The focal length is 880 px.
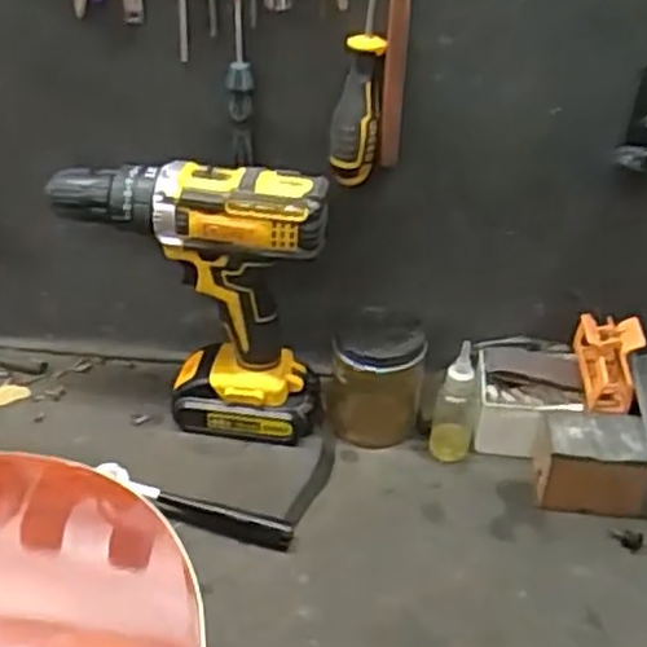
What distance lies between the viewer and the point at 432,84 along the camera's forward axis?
0.60 m

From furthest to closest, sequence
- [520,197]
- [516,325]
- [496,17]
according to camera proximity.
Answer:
1. [516,325]
2. [520,197]
3. [496,17]

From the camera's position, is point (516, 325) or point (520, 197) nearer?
point (520, 197)

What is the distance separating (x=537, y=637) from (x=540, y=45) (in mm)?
373

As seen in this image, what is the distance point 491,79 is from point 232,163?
0.597 feet

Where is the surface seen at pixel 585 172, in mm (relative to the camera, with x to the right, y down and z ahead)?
(181, -103, 633)

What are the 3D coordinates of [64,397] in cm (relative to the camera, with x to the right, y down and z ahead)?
(-21.8, 6.2, 72.1)

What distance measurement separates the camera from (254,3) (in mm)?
584

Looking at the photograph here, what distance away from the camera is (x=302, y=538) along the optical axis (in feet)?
1.97

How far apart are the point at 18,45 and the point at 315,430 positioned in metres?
0.36

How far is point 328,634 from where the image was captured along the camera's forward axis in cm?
54.5

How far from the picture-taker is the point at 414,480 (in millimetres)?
656

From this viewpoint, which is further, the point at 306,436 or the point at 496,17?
the point at 306,436

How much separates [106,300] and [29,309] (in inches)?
2.94

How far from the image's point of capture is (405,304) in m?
0.71

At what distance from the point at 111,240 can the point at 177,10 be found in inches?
7.27

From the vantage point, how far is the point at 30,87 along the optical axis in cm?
63.2

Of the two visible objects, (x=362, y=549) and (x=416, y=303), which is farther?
(x=416, y=303)

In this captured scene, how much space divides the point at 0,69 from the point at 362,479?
0.40m

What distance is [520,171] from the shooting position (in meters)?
0.64

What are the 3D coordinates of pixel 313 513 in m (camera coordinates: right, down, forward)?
(-0.007, 0.136, 0.620)

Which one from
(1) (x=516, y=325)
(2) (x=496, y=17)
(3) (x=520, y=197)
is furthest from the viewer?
(1) (x=516, y=325)

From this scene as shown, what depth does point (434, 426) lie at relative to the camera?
0.69m
